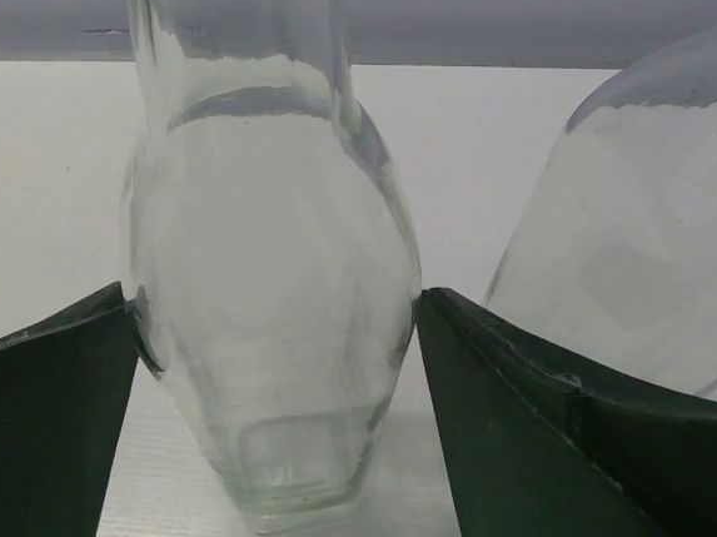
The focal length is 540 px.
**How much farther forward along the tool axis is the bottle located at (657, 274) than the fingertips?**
9.9 centimetres.

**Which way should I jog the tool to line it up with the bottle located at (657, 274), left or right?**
Right.

